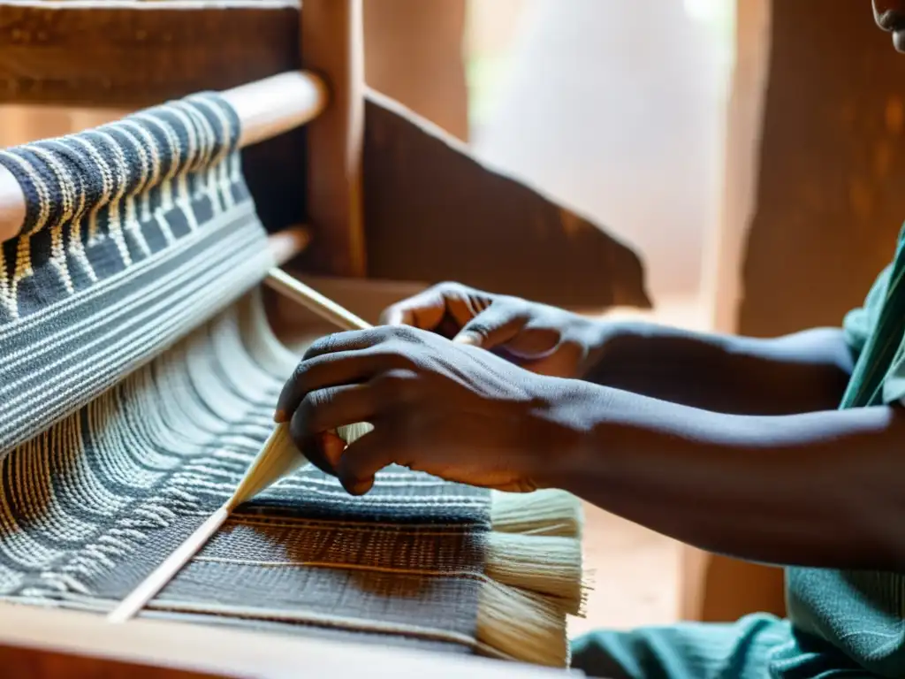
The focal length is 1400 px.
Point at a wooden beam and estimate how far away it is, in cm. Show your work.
Position in the image: (481, 224)
Edges: (364, 164), (649, 305)
Apparent span = √((649 − 364)² + (305 − 164)²) = 318 px
True span ≈ 25.0 cm
Depth = focal length × true span / apparent span = 1400 × 25.0 / 318 = 110.1 cm
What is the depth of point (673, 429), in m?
0.70
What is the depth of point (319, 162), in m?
1.07
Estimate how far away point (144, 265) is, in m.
0.78
